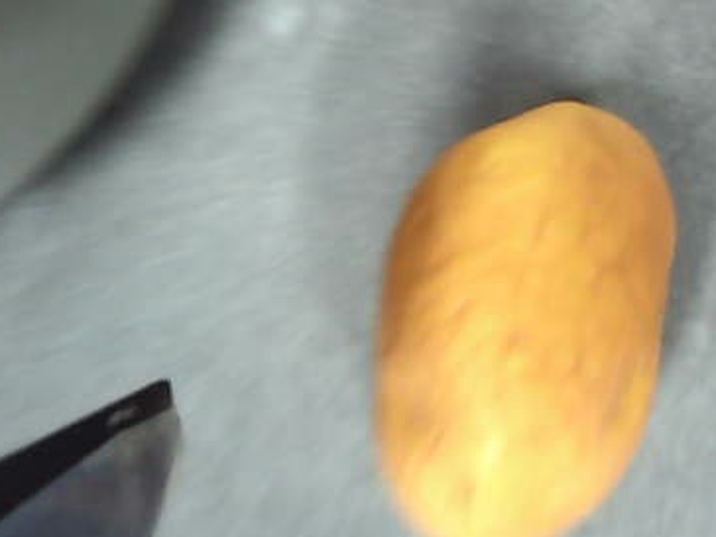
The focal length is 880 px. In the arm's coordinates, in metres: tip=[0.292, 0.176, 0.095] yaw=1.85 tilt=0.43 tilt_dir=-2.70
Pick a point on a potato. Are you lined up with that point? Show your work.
Potato: at (524, 325)
Spot straight below the gripper: (498, 389)
Error right in the picture ~ 0.004 m
Error up in the picture ~ 0.011 m
Picture right, in the arm's axes = (cos(yaw), sin(yaw)) = (cos(1.85), sin(1.85)) = (-0.276, 0.961)
Picture up, in the arm's axes = (-sin(yaw), cos(yaw)) = (-0.961, -0.276)
Move = error right * picture right + error up * picture up = 0.004 * (-0.276, 0.961) + 0.011 * (-0.961, -0.276) = (-0.012, 0.001) m
Goal = tip + move = (0.292, 0.176) + (-0.012, 0.001) = (0.280, 0.177) m
Length of the move = sqrt((-0.012)**2 + 0.001**2) = 0.012 m
Lined up (within 0.02 m)? 0.012 < 0.02, so yes
